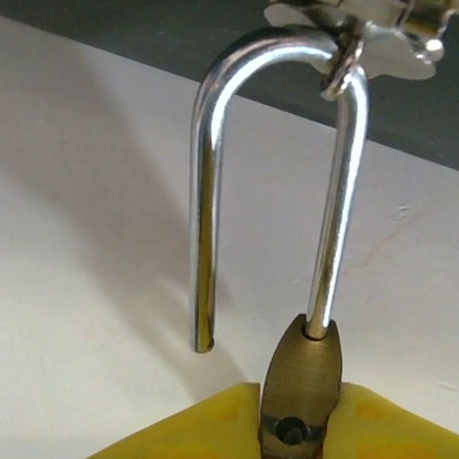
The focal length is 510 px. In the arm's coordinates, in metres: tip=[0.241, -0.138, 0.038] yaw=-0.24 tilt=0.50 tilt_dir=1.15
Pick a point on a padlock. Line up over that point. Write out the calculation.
Padlock: pixel (304, 363)
Where the gripper would land: (292, 415)
Gap right in the image: about 0.002 m
Gap up in the image: about 0.011 m
Image right, in the arm's axes = (cos(yaw), sin(yaw)) = (cos(-0.24), sin(-0.24)) = (0.971, -0.238)
Image up, in the arm's axes = (-sin(yaw), cos(yaw)) = (0.238, 0.971)
Move = gap right * image right + gap up * image up = 0.002 * (0.971, -0.238) + 0.011 * (0.238, 0.971) = (0.005, 0.010) m
Goal = tip + move = (0.241, -0.138) + (0.005, 0.010) = (0.246, -0.128) m
Distance to move = sqrt(0.005^2 + 0.010^2) = 0.011 m
Already lined up (within 0.02 m)? 0.011 < 0.02, so yes
